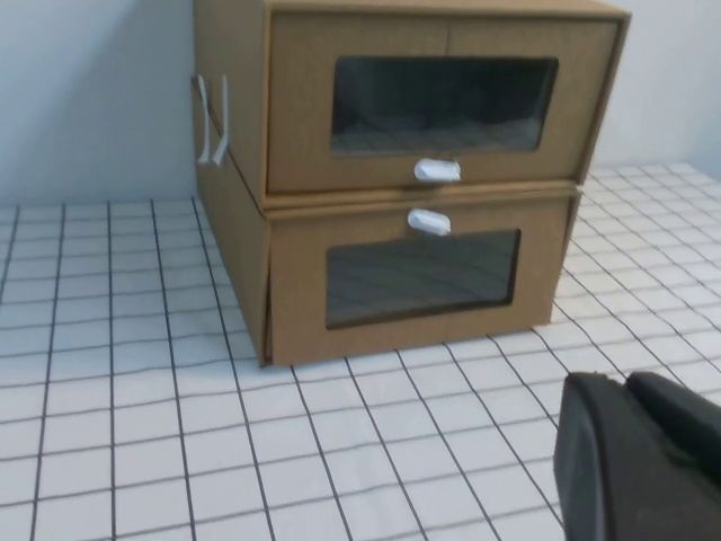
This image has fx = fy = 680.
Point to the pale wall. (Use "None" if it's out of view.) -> (x=96, y=96)
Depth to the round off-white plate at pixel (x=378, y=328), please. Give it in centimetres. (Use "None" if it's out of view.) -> None
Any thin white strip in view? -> yes
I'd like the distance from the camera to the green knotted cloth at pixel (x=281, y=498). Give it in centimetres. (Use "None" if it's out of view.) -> None
